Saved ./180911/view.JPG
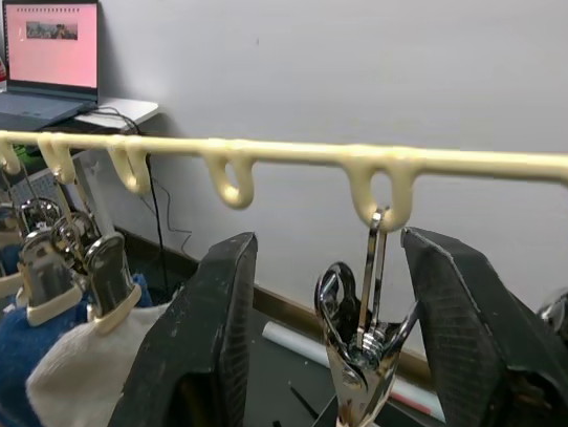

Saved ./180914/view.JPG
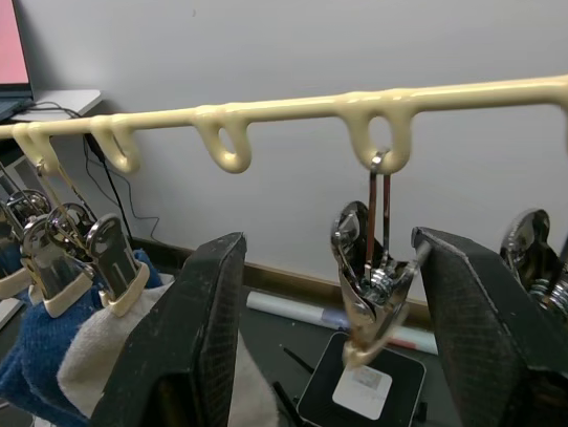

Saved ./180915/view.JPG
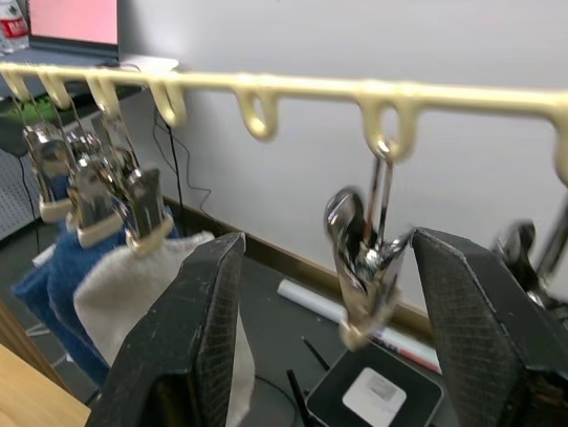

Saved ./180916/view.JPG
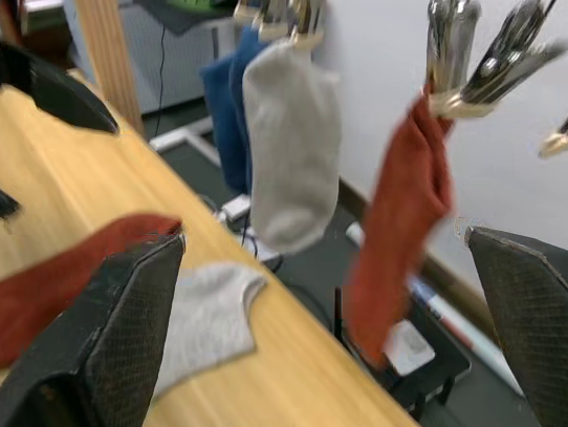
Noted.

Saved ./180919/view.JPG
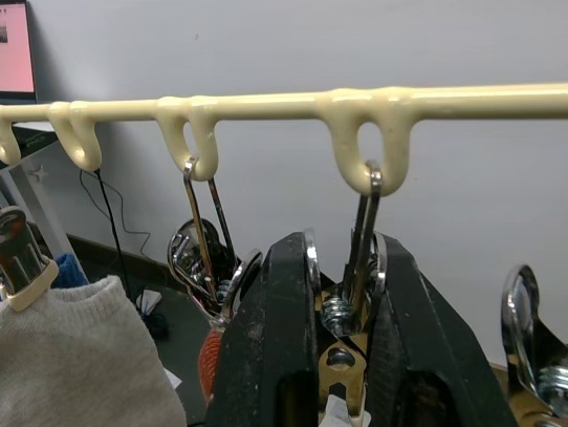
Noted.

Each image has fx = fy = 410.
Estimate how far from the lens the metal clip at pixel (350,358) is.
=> It's roughly 9.2 cm from the lens.
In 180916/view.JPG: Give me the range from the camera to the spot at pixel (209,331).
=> Somewhere near 29.3 cm.
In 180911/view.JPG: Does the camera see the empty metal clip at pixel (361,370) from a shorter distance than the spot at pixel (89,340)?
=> Yes
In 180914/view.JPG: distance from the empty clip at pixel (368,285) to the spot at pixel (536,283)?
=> Around 4.4 cm.
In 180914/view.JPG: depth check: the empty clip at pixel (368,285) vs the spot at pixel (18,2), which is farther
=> I'd go with the spot at pixel (18,2).
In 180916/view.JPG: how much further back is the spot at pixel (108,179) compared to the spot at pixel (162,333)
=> It's 32.3 cm deeper.
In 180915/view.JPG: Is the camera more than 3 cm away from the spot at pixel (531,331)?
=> Yes
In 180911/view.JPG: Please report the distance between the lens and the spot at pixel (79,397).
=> It's 17.2 cm away.
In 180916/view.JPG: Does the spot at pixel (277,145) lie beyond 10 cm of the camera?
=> Yes
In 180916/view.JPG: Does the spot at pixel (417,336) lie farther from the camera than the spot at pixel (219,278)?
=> Yes
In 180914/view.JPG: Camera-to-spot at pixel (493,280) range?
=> The depth is 7.2 cm.
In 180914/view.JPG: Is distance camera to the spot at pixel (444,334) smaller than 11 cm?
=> Yes
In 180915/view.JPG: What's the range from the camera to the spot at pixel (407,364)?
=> The spot at pixel (407,364) sits about 96.0 cm away.
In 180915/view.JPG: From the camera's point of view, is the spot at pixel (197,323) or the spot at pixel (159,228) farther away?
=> The farther one is the spot at pixel (159,228).
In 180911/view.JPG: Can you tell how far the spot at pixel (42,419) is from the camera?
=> About 16.6 cm from the camera.
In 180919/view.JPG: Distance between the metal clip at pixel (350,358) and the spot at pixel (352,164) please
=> Around 4.4 cm, point to point.
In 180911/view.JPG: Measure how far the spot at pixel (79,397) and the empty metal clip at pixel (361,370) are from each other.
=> They're about 13.2 cm apart.
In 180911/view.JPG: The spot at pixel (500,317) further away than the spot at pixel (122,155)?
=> No
